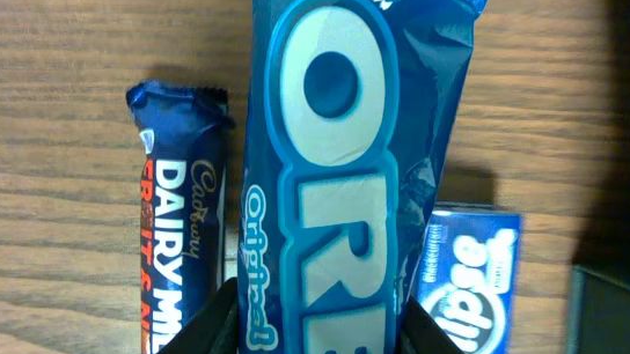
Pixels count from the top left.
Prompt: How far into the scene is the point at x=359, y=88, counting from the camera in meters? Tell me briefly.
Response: 0.065 meters.

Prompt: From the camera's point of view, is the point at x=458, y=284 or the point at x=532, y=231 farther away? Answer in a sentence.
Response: It's the point at x=532, y=231.

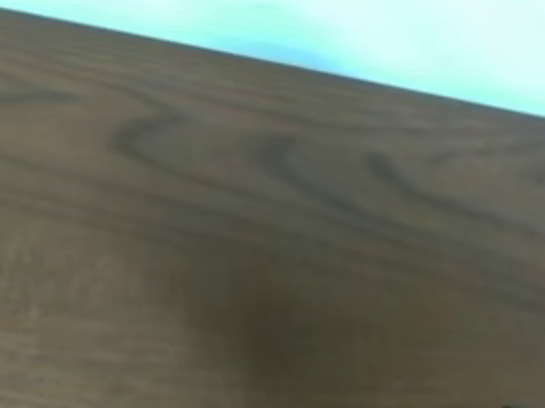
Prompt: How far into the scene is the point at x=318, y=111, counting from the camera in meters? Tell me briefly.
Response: 0.458 meters.

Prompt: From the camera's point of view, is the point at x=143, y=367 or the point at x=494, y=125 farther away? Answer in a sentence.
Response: It's the point at x=494, y=125.

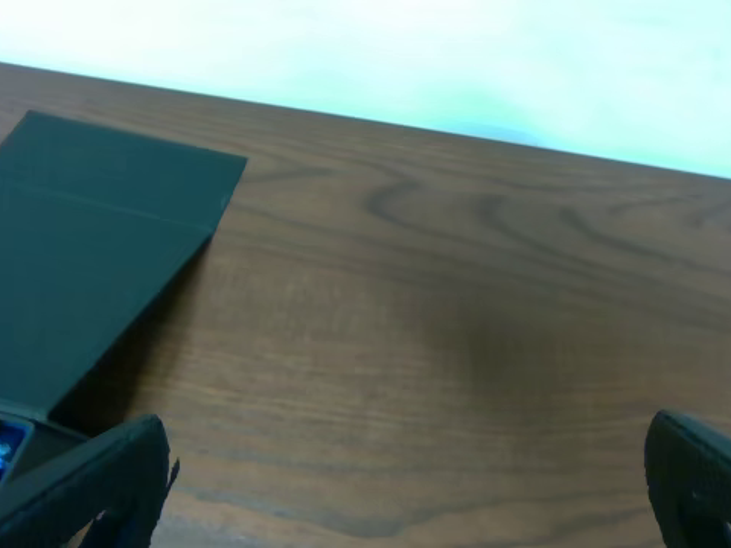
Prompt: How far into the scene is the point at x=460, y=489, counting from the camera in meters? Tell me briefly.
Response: 0.314 meters.

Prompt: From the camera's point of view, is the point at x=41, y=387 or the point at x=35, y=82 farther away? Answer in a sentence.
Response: It's the point at x=35, y=82.

